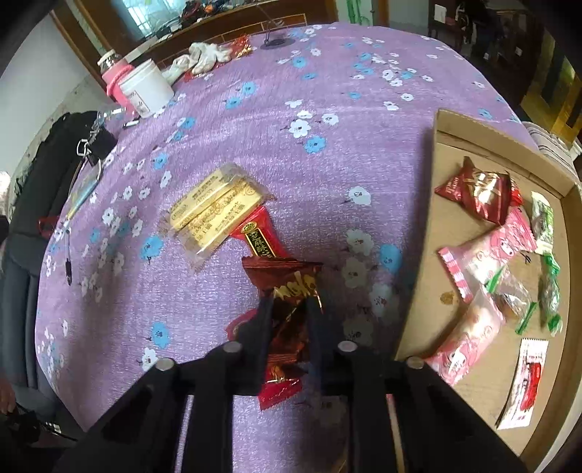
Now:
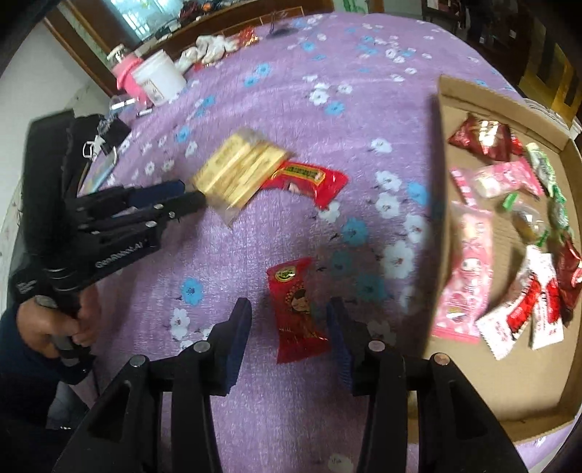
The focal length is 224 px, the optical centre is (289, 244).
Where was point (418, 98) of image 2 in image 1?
[410, 133]
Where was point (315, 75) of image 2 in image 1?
[300, 100]
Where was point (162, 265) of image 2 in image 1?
[134, 303]
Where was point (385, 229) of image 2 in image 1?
[348, 300]
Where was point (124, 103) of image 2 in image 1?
[112, 112]
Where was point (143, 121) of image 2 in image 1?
[128, 134]
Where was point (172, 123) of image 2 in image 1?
[152, 143]
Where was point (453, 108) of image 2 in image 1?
[448, 146]
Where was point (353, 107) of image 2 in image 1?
[335, 144]
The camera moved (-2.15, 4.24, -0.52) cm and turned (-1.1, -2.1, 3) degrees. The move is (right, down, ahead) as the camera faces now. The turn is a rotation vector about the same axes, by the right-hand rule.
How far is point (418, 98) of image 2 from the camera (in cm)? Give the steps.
Same point in image 1: (410, 133)
Lens distortion: too large to triangulate
Depth by eye ~ 18.2 cm
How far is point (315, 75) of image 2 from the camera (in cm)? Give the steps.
Same point in image 1: (300, 100)
Lens distortion: too large to triangulate
Depth by eye ~ 23.3 cm
